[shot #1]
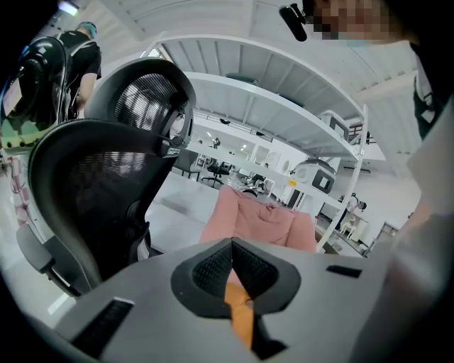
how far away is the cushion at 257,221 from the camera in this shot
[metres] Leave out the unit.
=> 0.528
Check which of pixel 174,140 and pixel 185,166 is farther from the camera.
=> pixel 185,166
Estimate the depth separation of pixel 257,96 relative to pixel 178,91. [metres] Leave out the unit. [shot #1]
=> 0.299
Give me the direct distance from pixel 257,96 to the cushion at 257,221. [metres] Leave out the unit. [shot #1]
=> 0.685
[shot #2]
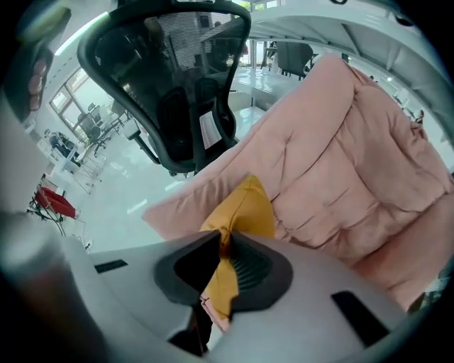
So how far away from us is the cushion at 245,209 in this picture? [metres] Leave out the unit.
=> 0.124
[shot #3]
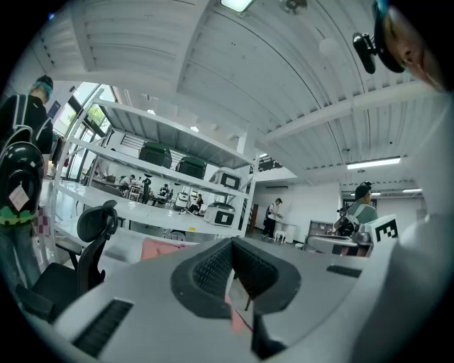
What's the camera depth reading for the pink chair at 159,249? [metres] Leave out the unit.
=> 0.677
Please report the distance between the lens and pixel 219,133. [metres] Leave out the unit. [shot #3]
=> 4.549
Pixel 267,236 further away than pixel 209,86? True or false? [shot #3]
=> True
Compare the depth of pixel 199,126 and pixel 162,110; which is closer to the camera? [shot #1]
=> pixel 162,110
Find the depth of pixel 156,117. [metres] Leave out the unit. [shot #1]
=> 0.191
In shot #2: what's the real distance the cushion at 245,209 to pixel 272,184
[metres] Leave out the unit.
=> 0.178
